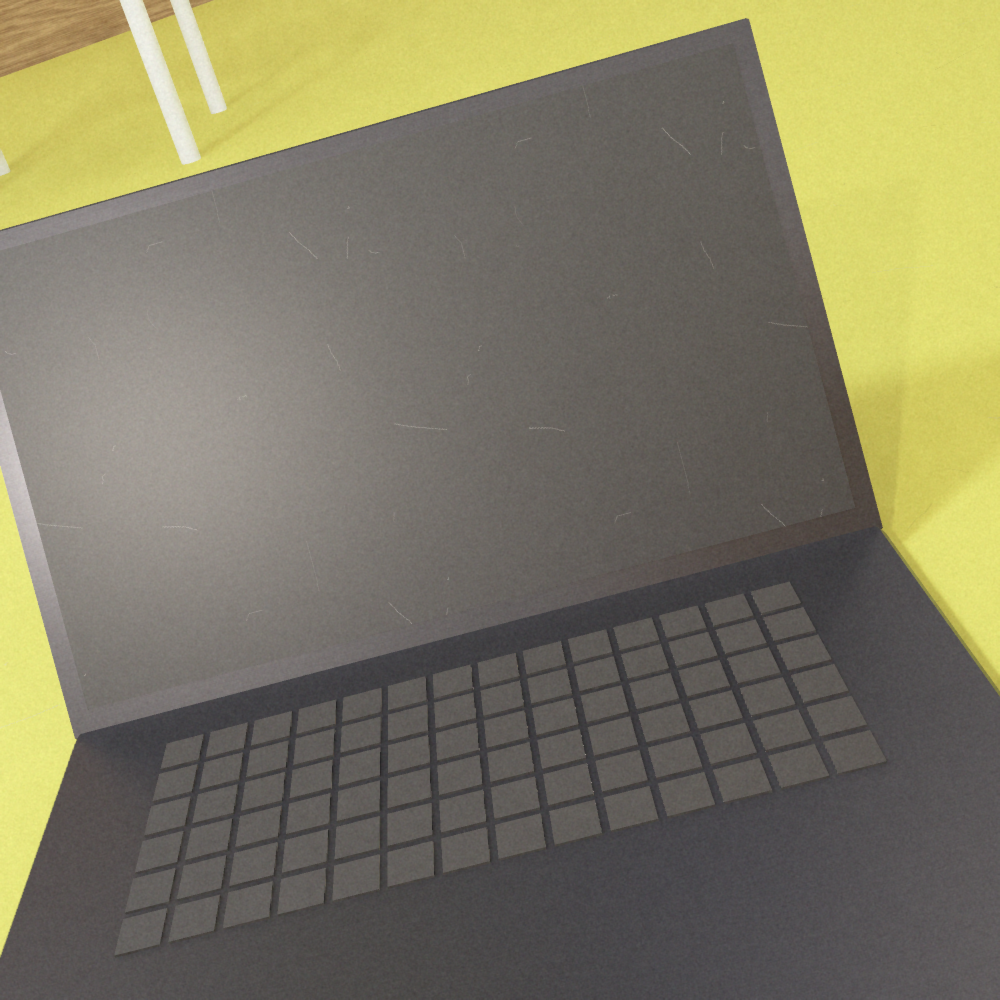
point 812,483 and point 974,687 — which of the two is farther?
point 812,483

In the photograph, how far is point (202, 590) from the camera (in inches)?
20.96

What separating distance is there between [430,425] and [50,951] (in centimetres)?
24.6

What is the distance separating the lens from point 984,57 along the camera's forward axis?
1.149m

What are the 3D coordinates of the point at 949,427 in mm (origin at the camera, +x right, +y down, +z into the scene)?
(216, -35, 596)

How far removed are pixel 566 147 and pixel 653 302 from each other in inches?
2.93

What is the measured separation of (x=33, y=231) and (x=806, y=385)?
33.5 cm

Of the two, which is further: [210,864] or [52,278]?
[52,278]

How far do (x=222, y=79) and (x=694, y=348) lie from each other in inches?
83.89

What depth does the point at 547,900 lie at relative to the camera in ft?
1.275

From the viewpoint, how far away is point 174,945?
1.355 feet

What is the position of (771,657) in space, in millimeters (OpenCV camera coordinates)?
(101, 58, 461)

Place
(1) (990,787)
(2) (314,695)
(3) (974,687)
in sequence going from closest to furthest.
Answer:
(1) (990,787)
(3) (974,687)
(2) (314,695)

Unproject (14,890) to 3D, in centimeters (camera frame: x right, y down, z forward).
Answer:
(-18.6, 15.0, 47.7)

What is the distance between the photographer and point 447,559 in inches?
20.76

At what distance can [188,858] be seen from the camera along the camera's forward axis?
0.447 meters

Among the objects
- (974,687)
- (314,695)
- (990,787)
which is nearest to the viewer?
(990,787)

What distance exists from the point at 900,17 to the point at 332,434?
1118 mm

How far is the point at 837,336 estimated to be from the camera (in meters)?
0.715

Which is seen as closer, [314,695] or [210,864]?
[210,864]

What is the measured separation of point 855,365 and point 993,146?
0.362 meters

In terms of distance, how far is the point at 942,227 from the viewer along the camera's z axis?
817mm

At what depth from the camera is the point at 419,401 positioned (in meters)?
0.526
